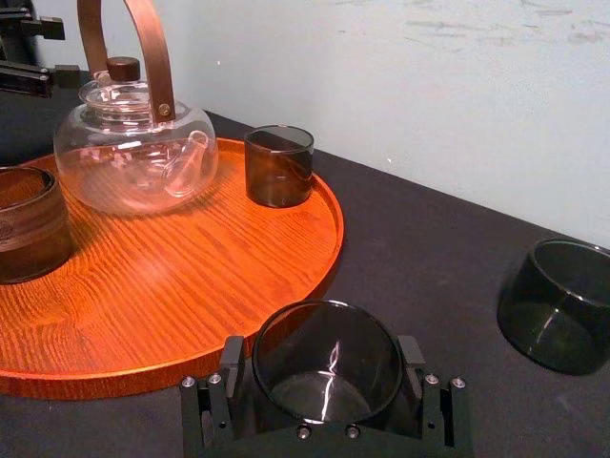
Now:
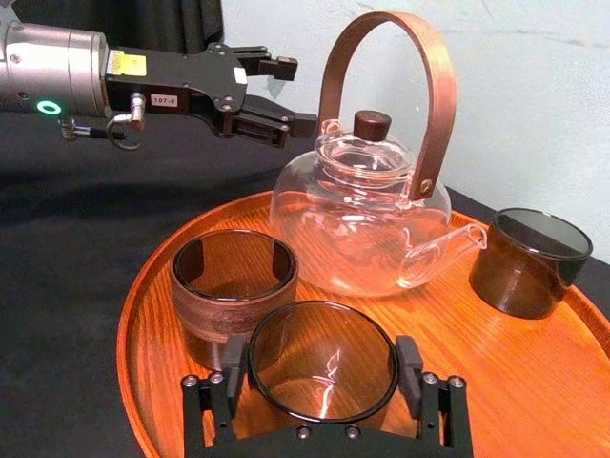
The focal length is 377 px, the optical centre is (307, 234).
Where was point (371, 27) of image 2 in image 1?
out of view
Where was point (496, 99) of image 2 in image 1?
[271, 44]
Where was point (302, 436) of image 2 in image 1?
on the gripper
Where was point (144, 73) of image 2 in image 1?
out of view
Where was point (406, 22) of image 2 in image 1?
out of view
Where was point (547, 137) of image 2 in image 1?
[311, 70]
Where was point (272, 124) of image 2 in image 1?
[31, 76]
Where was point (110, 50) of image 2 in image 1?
out of view
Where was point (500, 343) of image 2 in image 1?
[263, 225]
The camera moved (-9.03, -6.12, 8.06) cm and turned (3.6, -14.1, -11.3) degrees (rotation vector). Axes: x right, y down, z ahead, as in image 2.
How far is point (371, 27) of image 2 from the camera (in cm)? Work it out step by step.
Same point in image 1: out of view, so can't triangulate
Depth by eye ≈ 25.6 cm
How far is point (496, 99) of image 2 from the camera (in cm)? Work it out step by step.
Same point in image 1: (271, 44)
Lens distortion: small
Corrected for the turn = (271, 44) rotated by (-3.6, 14.1, 11.3) degrees = (399, 75)
Parallax in x = 399 − 496 = -97 px
Pixels from centre = 399 − 307 = 92 px
Depth = (focal length × move right − pixels from centre × move ahead) ÷ parallax = (377 × (-9.03) − 92 × 8.06) ÷ (-97) = (-3404.31 − 741.52) ÷ (-97) = -4145.83 ÷ (-97) = 42.7 cm
